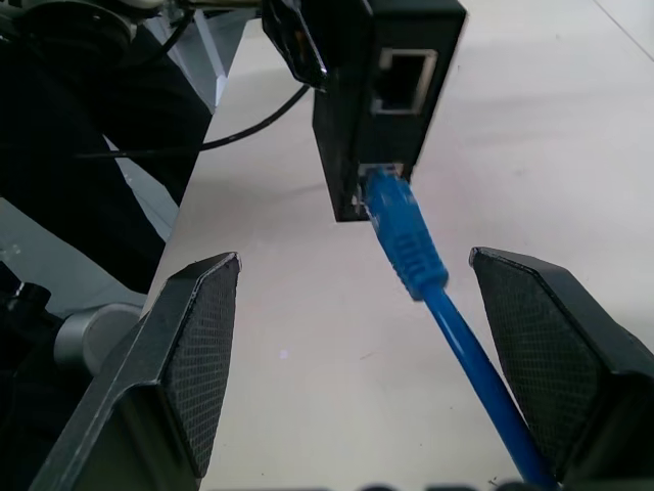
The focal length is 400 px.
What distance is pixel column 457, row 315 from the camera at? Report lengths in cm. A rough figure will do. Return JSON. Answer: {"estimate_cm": 8}
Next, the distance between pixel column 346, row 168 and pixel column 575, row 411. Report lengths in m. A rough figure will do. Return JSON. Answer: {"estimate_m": 0.08}
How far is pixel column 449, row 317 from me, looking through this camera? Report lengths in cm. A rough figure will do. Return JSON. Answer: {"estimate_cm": 8}
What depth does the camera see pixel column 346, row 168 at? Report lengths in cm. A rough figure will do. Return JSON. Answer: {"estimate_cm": 11}
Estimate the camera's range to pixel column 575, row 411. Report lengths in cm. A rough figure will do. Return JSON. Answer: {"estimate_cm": 6}
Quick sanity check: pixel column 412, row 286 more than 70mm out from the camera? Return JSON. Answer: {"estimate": true}
